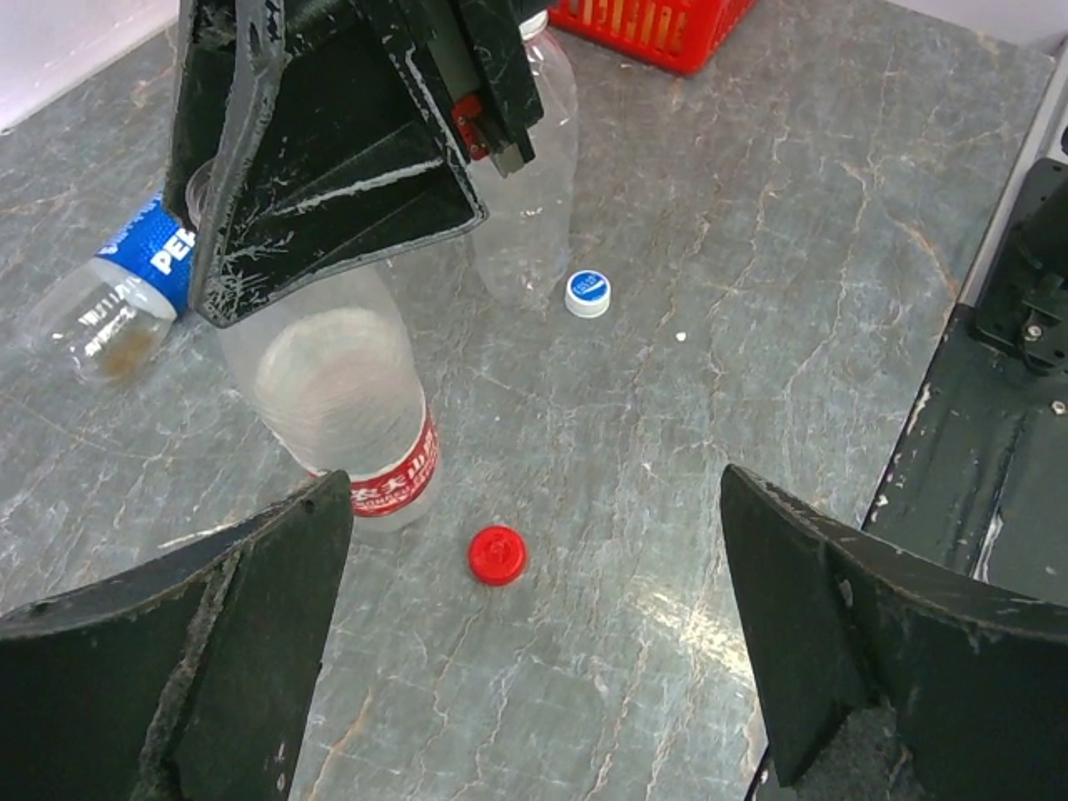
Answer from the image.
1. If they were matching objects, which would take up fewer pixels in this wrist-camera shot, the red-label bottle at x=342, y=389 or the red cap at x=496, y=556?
the red cap
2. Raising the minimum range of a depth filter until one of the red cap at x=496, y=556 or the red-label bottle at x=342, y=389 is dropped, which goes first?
the red-label bottle
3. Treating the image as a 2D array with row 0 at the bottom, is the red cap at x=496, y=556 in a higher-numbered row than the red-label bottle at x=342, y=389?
no
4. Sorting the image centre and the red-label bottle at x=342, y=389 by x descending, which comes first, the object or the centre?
the centre
